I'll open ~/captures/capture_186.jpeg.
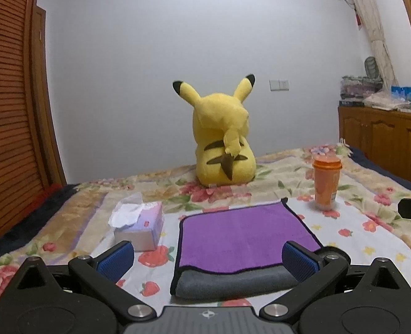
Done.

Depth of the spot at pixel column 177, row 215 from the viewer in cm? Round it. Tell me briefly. 64 cm.
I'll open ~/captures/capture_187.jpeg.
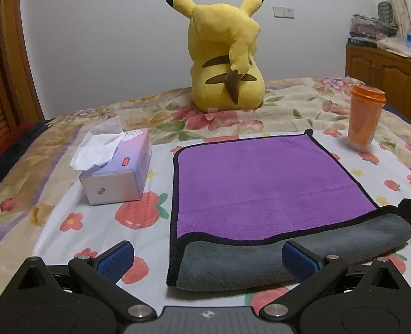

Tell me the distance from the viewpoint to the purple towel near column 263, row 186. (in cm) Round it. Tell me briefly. The purple towel near column 263, row 186 sits about 33 cm away.
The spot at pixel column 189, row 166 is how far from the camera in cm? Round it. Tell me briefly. It's 40 cm away.
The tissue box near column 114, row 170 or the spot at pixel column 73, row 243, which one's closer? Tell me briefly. Pretty sure it's the spot at pixel column 73, row 243.
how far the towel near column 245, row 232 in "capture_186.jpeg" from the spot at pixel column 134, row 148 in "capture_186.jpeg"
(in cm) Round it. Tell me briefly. Approximately 153 cm.
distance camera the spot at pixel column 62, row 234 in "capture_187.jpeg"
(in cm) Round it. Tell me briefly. Roughly 27 cm from the viewpoint.
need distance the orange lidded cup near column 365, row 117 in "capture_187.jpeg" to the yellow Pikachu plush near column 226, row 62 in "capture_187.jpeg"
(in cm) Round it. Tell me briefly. Around 41 cm.
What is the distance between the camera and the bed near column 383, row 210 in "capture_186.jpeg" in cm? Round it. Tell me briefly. Approximately 50 cm.
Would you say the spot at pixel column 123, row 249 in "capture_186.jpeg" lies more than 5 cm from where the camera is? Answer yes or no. Yes.
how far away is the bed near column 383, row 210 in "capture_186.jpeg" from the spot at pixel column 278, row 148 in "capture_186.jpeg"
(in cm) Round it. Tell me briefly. Just about 146 cm.
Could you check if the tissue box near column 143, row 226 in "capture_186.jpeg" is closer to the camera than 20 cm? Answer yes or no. No.
